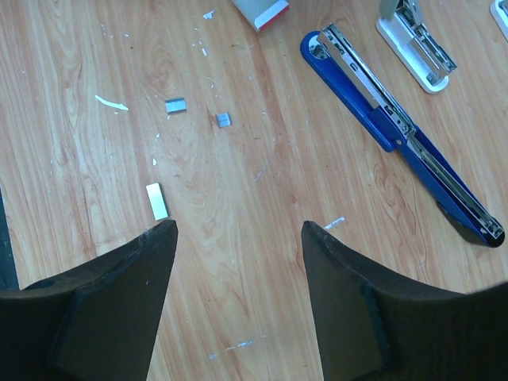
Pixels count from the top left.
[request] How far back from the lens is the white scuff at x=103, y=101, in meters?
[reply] 0.298
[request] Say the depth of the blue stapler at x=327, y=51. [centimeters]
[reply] 31.5
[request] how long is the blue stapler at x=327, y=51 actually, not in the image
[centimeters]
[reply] 28.5
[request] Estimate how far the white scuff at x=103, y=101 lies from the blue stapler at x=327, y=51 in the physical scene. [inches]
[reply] 9.0
